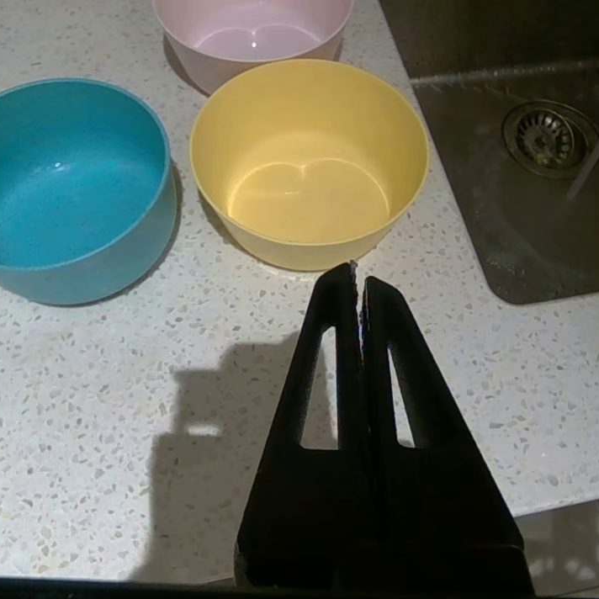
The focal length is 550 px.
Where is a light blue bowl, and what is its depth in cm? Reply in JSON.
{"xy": [46, 183], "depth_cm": 30.0}
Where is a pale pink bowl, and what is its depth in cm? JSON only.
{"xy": [229, 34], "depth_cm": 36.8}
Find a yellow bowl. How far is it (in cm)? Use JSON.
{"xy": [308, 137], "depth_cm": 31.5}
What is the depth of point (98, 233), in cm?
28.6
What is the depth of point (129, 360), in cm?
26.1
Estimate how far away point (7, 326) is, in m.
0.268
